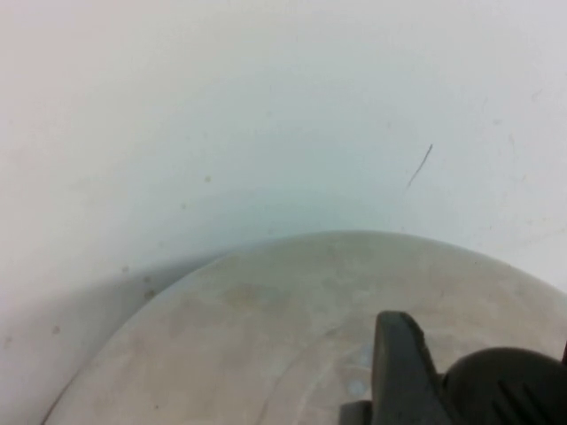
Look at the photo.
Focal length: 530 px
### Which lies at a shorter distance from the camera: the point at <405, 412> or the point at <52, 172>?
The point at <405, 412>

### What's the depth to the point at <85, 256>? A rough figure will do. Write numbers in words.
Twenty centimetres

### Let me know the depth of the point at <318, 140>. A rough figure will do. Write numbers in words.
Twenty-two centimetres

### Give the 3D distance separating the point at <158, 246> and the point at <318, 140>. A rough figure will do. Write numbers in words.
Eight centimetres

